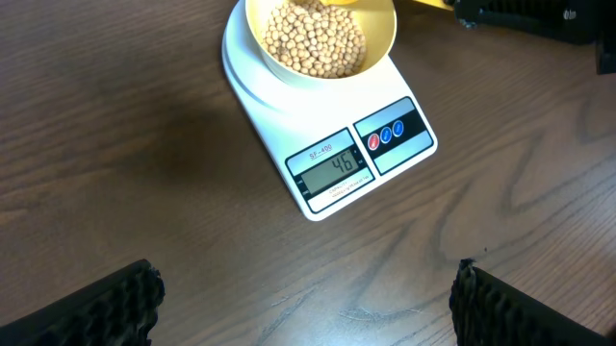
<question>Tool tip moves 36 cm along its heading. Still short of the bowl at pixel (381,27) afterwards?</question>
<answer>no</answer>
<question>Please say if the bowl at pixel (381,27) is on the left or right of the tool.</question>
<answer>right</answer>
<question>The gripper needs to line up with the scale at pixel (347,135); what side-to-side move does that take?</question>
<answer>right 3.4 cm</answer>
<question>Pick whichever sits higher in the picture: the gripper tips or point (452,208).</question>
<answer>point (452,208)</answer>
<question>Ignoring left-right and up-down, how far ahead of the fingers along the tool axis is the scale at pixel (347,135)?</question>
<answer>about 20.2 cm</answer>
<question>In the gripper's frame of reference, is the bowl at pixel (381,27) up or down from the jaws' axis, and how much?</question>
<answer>up 6.7 cm</answer>
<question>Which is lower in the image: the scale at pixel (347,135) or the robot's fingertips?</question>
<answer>the robot's fingertips</answer>
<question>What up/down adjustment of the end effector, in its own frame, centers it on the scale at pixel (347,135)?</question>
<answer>down 2.3 cm</answer>
